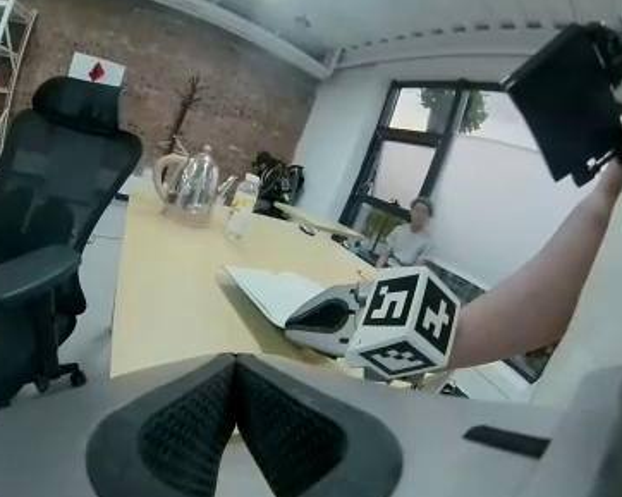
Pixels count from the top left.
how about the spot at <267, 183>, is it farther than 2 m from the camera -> yes
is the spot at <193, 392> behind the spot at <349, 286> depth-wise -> no
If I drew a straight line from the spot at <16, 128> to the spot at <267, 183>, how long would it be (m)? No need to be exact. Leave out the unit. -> 2.88
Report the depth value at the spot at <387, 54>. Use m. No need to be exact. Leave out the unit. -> 2.82
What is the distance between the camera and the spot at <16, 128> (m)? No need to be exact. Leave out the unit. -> 0.42
